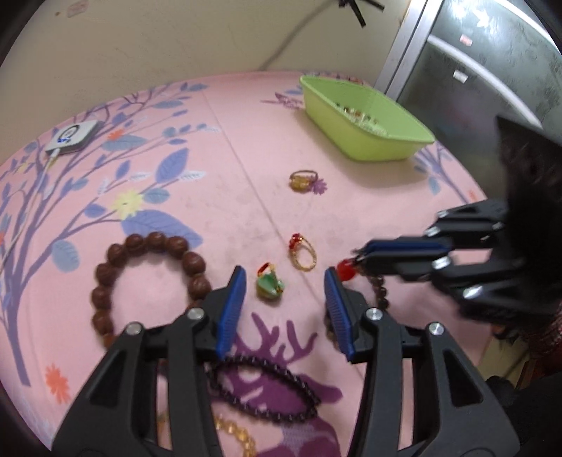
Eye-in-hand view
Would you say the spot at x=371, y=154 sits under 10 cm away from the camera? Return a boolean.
False
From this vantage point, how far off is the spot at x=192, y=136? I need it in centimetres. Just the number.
21.5
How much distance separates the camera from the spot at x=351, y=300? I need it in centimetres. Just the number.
8.9
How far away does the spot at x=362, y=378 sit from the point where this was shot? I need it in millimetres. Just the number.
113
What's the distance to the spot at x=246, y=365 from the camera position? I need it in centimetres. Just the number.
10.7
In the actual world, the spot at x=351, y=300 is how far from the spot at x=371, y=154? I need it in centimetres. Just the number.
19.2
